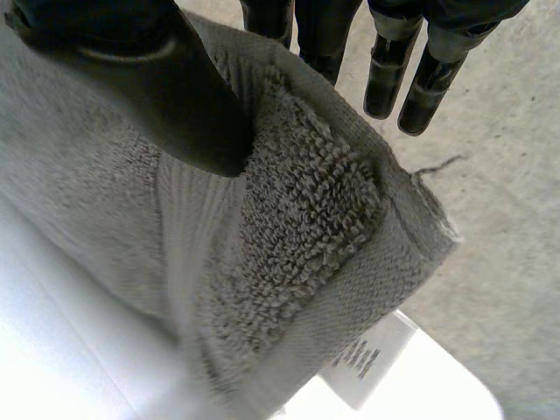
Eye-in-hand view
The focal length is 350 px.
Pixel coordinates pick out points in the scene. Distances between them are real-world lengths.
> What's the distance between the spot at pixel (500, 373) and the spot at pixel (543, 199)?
331 mm
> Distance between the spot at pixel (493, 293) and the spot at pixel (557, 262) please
113 mm
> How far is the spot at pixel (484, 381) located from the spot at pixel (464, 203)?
347 mm
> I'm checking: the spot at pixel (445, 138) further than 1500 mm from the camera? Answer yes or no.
No
